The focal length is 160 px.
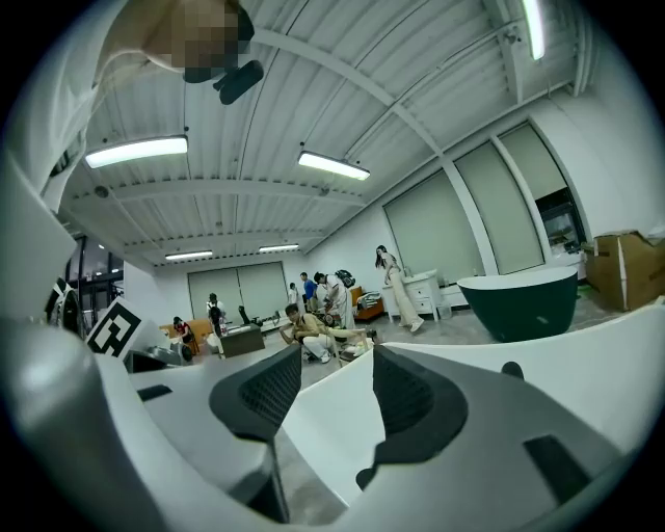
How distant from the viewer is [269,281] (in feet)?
16.037

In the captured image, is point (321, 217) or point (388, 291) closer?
point (388, 291)

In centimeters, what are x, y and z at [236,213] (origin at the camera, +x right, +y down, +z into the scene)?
(-198.6, -108.5, 278.4)

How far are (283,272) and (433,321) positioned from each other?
4526mm

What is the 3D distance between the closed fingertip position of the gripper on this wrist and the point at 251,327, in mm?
1948

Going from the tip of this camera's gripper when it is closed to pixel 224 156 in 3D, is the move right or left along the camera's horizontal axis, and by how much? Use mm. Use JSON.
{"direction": "left", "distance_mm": 1387}

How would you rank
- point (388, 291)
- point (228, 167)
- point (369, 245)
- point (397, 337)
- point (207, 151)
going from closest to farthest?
point (207, 151) → point (228, 167) → point (397, 337) → point (388, 291) → point (369, 245)

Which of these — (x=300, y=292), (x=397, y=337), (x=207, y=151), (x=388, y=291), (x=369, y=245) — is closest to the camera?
(x=207, y=151)

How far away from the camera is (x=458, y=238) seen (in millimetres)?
2338

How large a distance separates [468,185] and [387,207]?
176.1cm

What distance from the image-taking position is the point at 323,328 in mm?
2216

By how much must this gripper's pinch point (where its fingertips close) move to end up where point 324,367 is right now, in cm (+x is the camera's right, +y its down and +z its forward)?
(-12.5, 126.5, 175.4)

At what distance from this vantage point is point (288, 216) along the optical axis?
141.00 inches

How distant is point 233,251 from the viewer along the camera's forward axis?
4.260 m

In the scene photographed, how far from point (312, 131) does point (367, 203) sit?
2.132 metres

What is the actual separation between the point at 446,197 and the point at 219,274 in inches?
240.25

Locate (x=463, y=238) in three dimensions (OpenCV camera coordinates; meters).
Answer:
(2.249, -0.501, 2.265)

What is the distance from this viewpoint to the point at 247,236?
369.1 cm

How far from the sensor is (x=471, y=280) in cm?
152.2

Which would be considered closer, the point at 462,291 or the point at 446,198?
the point at 462,291

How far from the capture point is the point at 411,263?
313.2 centimetres

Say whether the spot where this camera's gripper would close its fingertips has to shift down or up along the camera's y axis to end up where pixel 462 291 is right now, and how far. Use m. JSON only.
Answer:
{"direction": "down", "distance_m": 0.197}

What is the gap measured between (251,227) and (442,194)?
13.688 feet

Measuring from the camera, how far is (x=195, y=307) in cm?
385.2

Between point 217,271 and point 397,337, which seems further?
point 217,271

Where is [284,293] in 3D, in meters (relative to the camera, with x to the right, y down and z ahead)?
(-1.700, 0.889, 5.105)

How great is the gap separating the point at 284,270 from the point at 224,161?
363.1 cm
